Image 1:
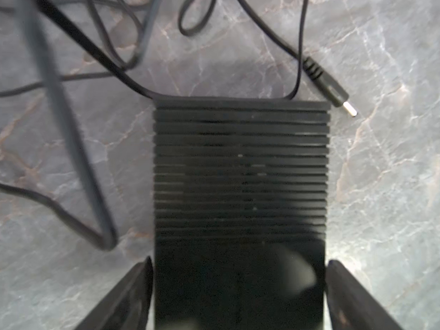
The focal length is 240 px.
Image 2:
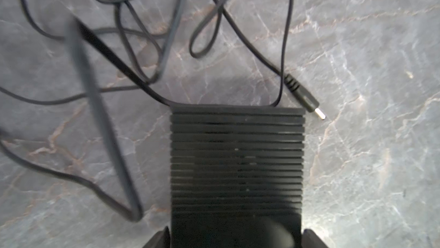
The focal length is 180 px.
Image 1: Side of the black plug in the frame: right.
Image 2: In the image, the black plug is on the right.
